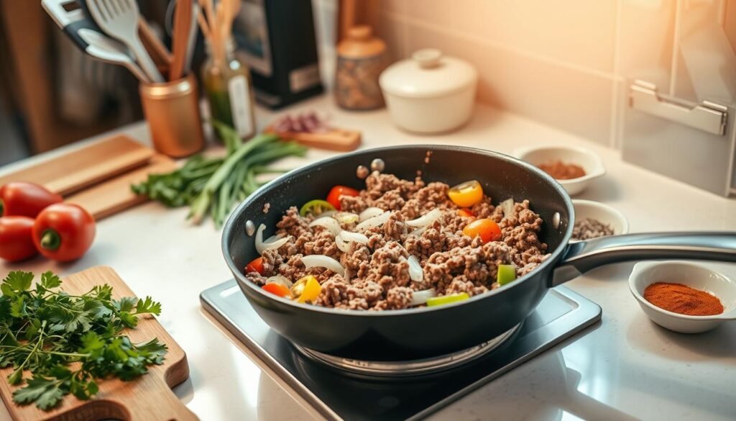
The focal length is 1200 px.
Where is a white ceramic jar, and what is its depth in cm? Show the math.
Pixel: (429, 91)
Edge pixels: (382, 91), (474, 92)
Size in the image = sqrt((474 - 382)**2 + (92 - 91)**2) = 92 px
True size ~ 11.5 cm
Depth = focal length * true size / size in the image = 1200 * 11.5 / 92 = 150.0 cm
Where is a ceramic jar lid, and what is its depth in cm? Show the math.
Pixel: (428, 75)
Edge pixels: (379, 79), (477, 72)
Size in the image = sqrt((477 - 379)**2 + (79 - 72)**2) = 98 px
True size ~ 12.2 cm
Depth = focal length * true size / size in the image = 1200 * 12.2 / 98 = 149.4 cm
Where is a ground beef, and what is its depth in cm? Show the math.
Pixel: (405, 242)
Edge pixels: (246, 275), (538, 237)
Size in the image = sqrt((538 - 246)**2 + (275 - 237)**2) = 294 px
True size ~ 28.1 cm
Depth = focal length * true size / size in the image = 1200 * 28.1 / 294 = 114.7 cm
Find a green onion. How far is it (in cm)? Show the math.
Pixel: (219, 176)
Edge pixels: (139, 193), (297, 144)
Size in the image = sqrt((297 - 139)**2 + (193 - 144)**2) = 165 px
True size ~ 20.0 cm
Depth = focal length * true size / size in the image = 1200 * 20.0 / 165 = 145.5 cm
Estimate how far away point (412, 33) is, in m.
1.65
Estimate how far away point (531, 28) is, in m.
1.48
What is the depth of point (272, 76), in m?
1.64
